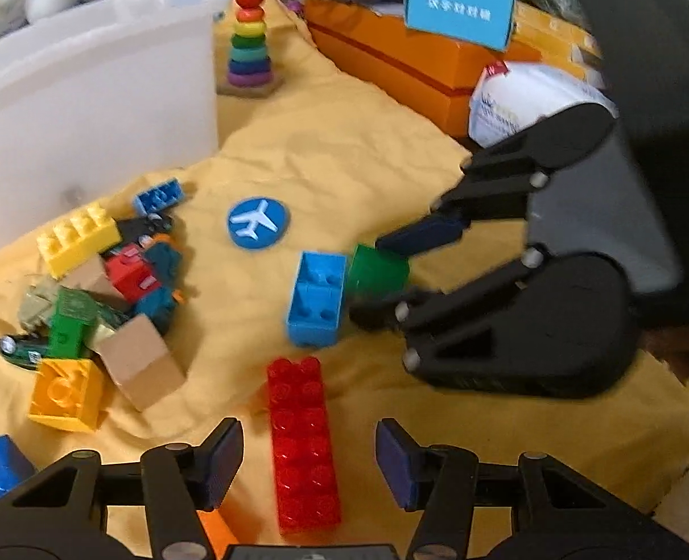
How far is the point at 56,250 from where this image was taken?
19.8 centimetres

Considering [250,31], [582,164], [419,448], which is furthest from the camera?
[250,31]

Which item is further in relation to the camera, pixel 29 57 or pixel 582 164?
pixel 29 57

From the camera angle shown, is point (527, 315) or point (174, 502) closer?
point (174, 502)

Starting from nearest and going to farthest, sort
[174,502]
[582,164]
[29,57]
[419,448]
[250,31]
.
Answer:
[174,502] < [419,448] < [582,164] < [29,57] < [250,31]

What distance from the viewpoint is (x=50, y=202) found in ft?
0.810

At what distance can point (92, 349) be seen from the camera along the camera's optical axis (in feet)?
0.565

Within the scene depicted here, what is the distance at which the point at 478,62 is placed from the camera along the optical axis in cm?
33.8

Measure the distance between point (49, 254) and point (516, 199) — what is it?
0.236 m

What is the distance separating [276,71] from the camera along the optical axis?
0.448 m

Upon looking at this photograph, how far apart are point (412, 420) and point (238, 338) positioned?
3.71 inches

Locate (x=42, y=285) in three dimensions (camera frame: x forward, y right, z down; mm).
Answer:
(205, -178, -2)

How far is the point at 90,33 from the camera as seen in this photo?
0.187m

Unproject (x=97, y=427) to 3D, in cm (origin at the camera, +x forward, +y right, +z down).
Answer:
(16.5, -11.6, 6.7)

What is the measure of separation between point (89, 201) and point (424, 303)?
0.254m

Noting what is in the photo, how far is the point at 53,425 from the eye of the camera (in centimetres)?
15.3

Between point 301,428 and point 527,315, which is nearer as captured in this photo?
point 527,315

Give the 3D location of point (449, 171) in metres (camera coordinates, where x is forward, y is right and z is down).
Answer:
(0.324, 0.084, -0.088)

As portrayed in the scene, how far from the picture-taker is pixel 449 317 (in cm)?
14.3

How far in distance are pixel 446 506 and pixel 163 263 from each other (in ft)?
0.650

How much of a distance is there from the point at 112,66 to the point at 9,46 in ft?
0.565

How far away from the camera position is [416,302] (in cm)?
16.1

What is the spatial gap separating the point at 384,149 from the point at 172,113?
0.553 ft
